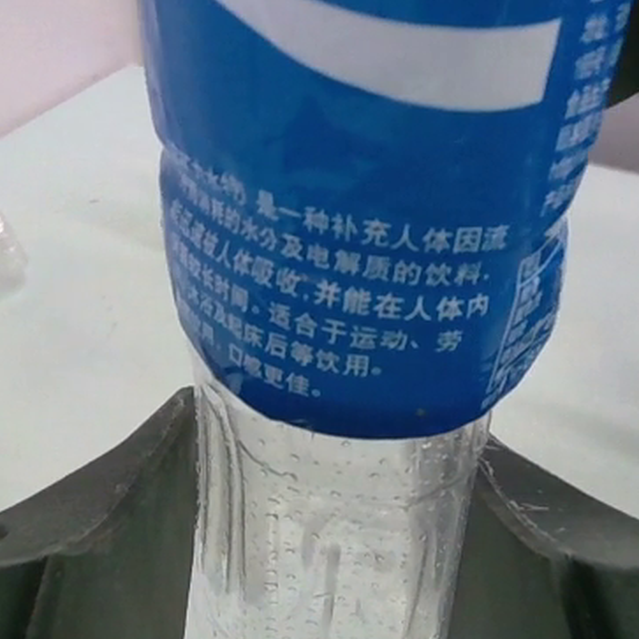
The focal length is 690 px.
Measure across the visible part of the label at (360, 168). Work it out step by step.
Actual size ≈ 4.5 cm
Edges: (161, 168), (583, 168)
Size in the image = 583 - 161 = 422 px
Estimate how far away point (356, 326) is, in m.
0.07
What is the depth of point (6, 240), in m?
0.52
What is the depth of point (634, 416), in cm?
41.7
